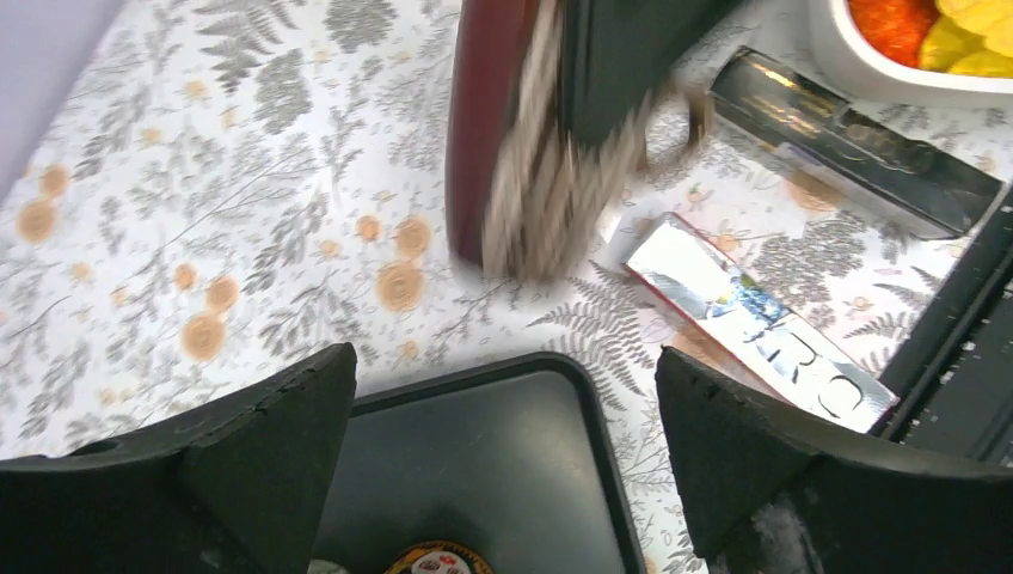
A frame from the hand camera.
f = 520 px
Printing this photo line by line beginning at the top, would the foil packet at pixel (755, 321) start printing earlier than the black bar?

No.

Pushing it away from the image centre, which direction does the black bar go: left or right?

Right.

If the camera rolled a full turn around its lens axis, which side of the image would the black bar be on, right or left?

Right.

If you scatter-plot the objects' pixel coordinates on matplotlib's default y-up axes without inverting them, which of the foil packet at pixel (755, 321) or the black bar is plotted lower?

The black bar.

